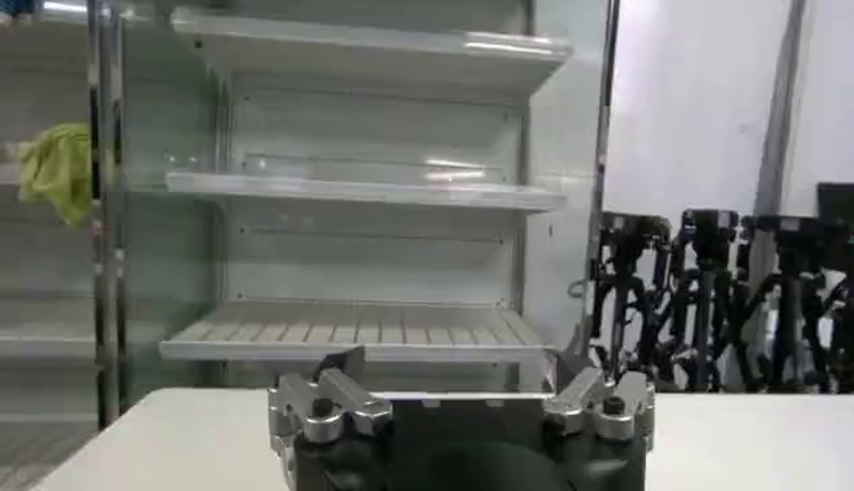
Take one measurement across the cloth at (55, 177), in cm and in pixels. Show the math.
True size ≈ 17.1 cm
Edges: (55, 127), (55, 210)
Size in the image = 210 − 127 = 83 px
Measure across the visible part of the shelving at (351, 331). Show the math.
True size ≈ 87.3 cm
Edges: (184, 330), (534, 333)
Size in the image = √((534 − 184)² + (333 − 330)²) = 350 px
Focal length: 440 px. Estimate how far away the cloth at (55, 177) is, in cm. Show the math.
Depth = focal length × true size / size in the image = 440 × 17.1 / 83 = 90.7 cm
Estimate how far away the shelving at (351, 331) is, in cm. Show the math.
Depth = focal length × true size / size in the image = 440 × 87.3 / 350 = 109.7 cm
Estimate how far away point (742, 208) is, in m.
1.761
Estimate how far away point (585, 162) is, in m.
0.959
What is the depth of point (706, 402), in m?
0.648
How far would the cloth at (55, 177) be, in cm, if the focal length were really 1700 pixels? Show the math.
Depth = focal length × true size / size in the image = 1700 × 17.1 / 83 = 350.2 cm
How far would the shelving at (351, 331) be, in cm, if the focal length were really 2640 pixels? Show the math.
Depth = focal length × true size / size in the image = 2640 × 87.3 / 350 = 658.5 cm
